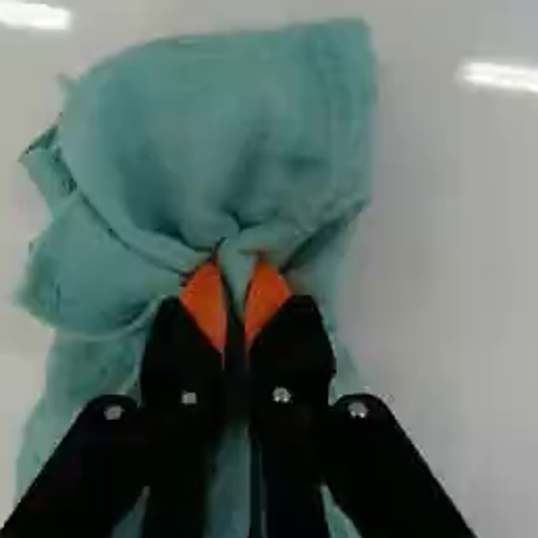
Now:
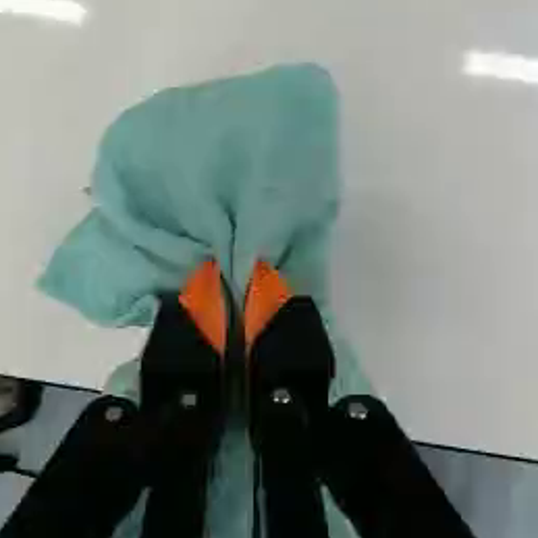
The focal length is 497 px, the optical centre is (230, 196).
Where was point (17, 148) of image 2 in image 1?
out of view
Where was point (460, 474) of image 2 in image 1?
out of view
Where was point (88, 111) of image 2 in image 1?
out of view
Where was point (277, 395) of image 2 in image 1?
on the gripper
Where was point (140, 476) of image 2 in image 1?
on the gripper
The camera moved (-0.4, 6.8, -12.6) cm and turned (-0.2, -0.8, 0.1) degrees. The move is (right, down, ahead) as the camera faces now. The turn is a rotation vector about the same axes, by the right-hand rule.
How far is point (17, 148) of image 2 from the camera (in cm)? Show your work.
Match in image 1: out of view, so can't triangulate
Depth ≈ 34.4 cm
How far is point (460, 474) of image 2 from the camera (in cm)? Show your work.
Match in image 1: out of view, so can't triangulate
Depth ≈ 100.5 cm
